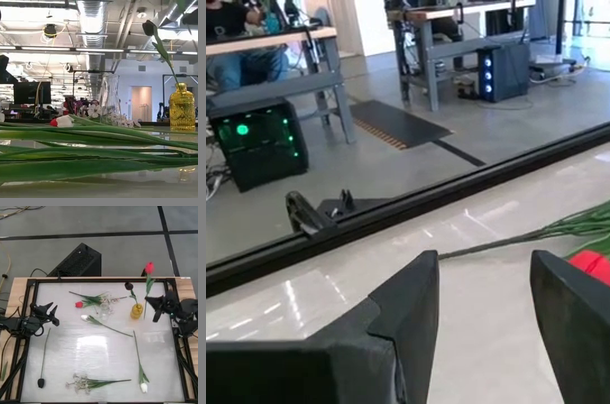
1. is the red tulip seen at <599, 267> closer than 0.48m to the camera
Yes
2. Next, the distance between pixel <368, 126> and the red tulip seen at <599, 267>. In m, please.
2.9
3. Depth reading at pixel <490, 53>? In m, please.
2.8
